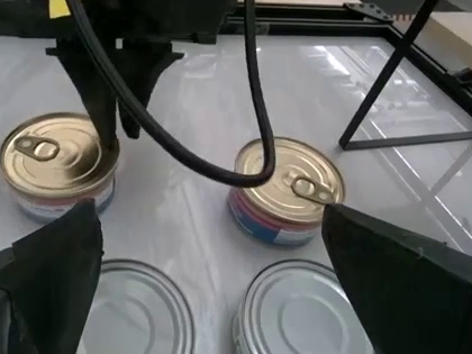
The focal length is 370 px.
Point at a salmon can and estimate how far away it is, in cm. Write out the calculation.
Pixel: (59, 166)
Endpoints: (5, 176), (118, 154)
Size in pixels = sqrt((118 - 5)^2 + (176 - 154)^2) = 115 px
Real size: about 8.1 cm
Depth = focal length * real size / size in pixels = 370 * 8.1 / 115 = 26.1 cm
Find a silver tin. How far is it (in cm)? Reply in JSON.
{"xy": [141, 315], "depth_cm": 20.8}
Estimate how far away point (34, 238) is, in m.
0.078
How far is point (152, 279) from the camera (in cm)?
22.2
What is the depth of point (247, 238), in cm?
29.2
